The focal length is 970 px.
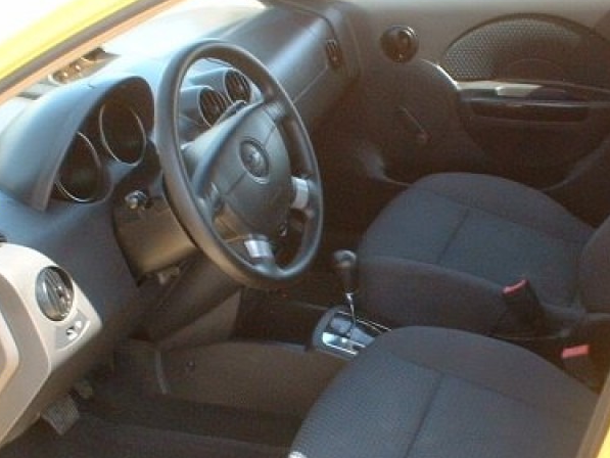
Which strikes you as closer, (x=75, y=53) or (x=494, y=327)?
(x=75, y=53)

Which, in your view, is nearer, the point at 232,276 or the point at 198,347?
the point at 232,276

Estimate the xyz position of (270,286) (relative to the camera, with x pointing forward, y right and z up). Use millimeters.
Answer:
(1868, -67, -112)

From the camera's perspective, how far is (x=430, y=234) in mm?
2601

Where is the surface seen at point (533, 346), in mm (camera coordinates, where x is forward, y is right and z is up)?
(2220, 525, -269)

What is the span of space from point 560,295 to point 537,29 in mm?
1035

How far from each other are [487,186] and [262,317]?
83 cm

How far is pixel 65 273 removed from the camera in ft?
5.60

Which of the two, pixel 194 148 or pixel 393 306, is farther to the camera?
pixel 393 306

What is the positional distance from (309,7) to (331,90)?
32cm

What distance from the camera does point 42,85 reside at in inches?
85.8

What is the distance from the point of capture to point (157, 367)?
2.28m

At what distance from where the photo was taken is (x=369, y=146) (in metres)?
3.35

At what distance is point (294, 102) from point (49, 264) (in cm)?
133

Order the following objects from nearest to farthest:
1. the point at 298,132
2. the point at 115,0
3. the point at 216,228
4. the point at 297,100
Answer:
the point at 115,0
the point at 216,228
the point at 298,132
the point at 297,100

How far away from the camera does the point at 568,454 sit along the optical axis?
166cm

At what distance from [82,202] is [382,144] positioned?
169cm

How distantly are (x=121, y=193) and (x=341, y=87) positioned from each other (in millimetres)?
1451

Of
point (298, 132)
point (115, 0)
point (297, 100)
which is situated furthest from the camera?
point (297, 100)

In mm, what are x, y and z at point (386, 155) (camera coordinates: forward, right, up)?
(3346, 282, 252)

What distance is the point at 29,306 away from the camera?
1.59 metres

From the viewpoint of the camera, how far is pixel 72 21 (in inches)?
47.3

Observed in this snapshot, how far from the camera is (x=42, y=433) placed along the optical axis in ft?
7.33
